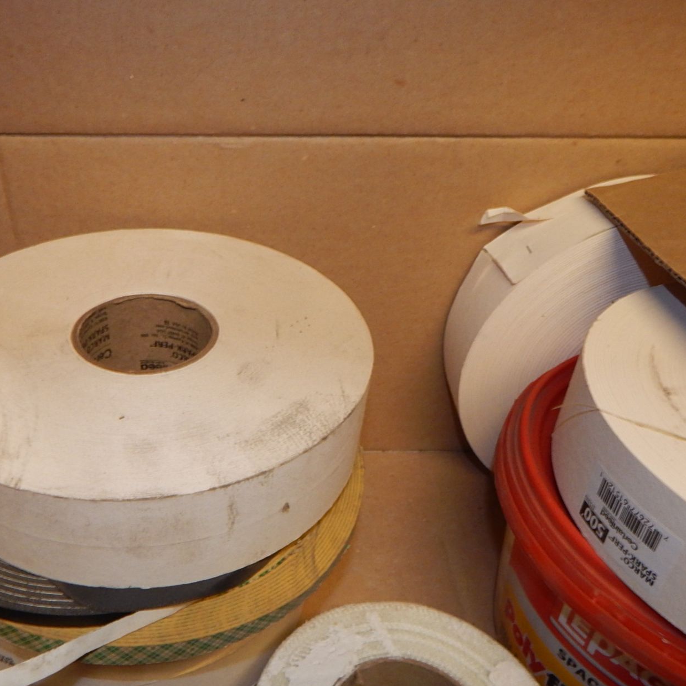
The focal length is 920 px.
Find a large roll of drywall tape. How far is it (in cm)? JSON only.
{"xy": [134, 404], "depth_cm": 38.8}
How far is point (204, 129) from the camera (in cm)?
50.2
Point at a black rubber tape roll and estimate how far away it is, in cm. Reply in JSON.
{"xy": [19, 583], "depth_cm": 41.4}
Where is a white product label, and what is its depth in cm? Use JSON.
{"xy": [626, 531], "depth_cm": 39.2}
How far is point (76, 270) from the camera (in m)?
0.464
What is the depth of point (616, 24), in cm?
46.9
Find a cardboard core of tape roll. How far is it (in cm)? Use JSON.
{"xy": [144, 334], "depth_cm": 48.3}
